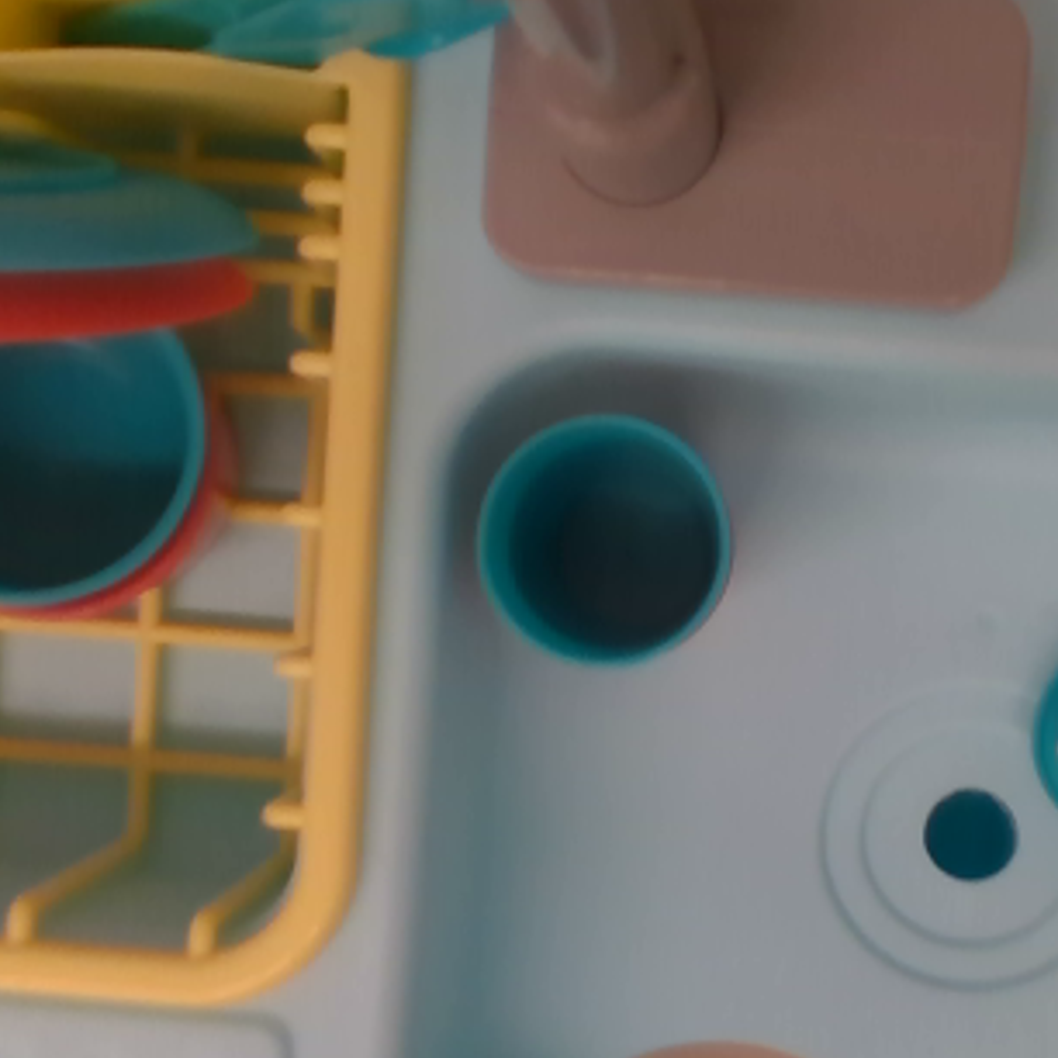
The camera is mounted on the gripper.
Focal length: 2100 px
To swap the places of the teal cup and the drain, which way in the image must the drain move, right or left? left
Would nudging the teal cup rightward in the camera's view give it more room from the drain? no
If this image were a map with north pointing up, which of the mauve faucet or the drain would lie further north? the mauve faucet
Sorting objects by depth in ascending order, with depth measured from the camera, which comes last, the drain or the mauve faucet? the drain
